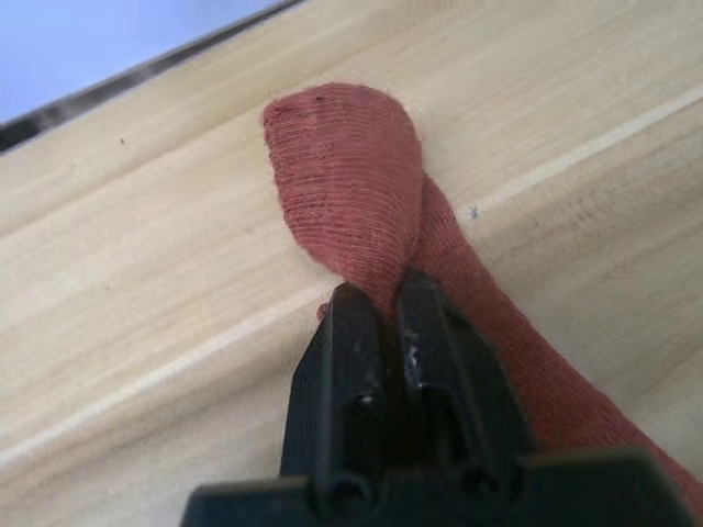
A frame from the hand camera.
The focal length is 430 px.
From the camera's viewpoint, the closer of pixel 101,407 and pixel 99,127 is pixel 101,407.
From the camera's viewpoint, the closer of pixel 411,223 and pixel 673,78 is pixel 411,223.
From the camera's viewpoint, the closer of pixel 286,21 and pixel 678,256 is pixel 678,256.
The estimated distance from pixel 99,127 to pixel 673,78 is 205 mm.
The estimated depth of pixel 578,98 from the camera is 139 mm.
